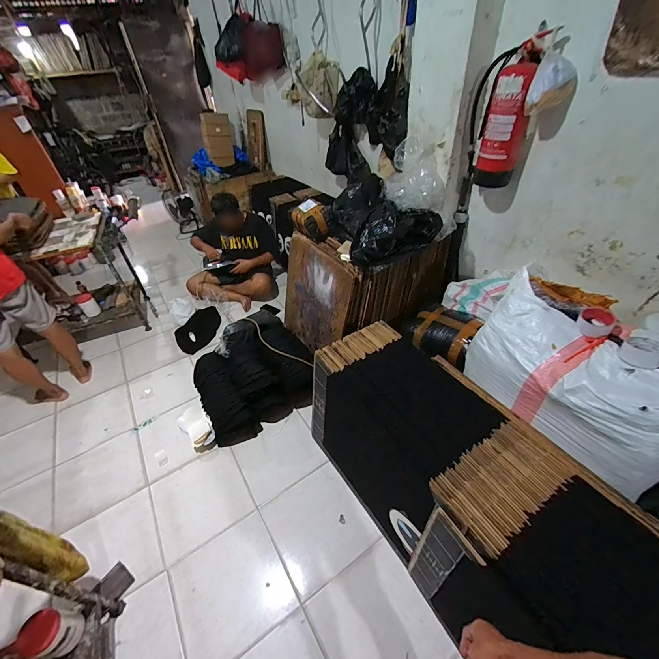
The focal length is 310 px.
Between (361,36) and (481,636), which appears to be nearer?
(481,636)

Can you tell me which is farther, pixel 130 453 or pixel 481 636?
pixel 130 453

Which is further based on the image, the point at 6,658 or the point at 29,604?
the point at 29,604

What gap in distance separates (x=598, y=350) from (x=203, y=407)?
5.927 ft

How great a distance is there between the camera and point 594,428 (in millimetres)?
824

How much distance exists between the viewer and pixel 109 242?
2082 millimetres

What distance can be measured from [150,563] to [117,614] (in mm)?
167

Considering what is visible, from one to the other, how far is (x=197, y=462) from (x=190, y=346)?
922 millimetres

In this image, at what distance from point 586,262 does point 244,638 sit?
6.490ft

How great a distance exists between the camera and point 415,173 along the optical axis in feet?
5.451

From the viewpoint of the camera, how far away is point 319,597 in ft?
3.908

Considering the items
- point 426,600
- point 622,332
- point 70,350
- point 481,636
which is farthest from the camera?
point 70,350

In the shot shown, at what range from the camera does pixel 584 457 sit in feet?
2.891

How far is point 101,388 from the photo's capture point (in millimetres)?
2068

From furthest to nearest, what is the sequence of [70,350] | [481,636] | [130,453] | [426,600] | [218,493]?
[70,350] → [130,453] → [218,493] → [426,600] → [481,636]

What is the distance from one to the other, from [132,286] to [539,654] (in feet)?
9.517

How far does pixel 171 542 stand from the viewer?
1351 millimetres

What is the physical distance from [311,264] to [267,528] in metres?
1.298

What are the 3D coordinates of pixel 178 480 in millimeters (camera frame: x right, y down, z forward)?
(-747, 747, 1553)

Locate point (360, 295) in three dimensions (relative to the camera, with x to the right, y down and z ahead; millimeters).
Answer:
(150, -167, 1540)

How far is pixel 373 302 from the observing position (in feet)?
5.301

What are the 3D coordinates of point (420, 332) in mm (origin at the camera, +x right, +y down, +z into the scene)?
(436, 12, 1516)

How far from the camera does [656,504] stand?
101.9 centimetres
